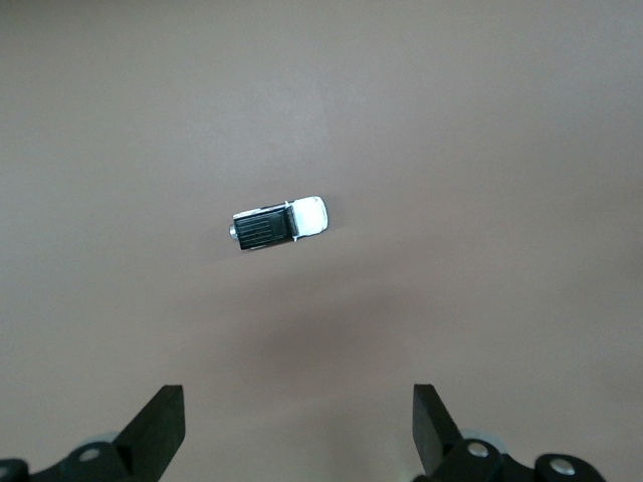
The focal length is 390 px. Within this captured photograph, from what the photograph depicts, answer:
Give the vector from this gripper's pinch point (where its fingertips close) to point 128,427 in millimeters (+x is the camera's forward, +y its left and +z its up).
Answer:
(-46, 50, 6)

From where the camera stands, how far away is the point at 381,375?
59.9 centimetres

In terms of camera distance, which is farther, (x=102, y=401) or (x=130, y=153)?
(x=102, y=401)

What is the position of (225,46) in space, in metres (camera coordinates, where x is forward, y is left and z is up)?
(0.513, 0.131, 0.264)

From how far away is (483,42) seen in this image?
0.53 m

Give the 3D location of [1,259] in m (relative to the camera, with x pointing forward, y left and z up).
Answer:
(0.543, 0.455, -0.020)

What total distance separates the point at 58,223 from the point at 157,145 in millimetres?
179

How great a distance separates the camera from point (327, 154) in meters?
0.54

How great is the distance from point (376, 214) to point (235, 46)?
0.29 m

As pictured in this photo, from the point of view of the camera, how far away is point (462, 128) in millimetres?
545

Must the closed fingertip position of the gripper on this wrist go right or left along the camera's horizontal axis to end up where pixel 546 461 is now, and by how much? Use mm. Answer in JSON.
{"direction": "right", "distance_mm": 67}

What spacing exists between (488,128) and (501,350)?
1.106 ft

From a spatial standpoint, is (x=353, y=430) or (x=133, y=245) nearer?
(x=133, y=245)

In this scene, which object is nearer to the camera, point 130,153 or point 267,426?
point 130,153

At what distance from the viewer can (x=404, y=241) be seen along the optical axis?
0.57 m

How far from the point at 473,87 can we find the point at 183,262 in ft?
1.56

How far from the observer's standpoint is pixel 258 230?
51.7 cm

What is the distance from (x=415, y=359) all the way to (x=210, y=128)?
0.45 m

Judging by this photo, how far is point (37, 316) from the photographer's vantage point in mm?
559

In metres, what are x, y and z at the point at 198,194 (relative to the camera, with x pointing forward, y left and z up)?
(0.544, 0.177, 0.072)

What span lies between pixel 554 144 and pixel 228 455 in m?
0.68

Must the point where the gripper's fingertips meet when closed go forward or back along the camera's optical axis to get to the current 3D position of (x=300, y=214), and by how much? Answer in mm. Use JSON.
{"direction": "forward", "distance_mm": 360}

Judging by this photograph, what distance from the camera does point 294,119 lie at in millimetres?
533

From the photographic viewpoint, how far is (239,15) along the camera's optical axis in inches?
19.98

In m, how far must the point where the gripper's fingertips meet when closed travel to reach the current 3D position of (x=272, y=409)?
0.48
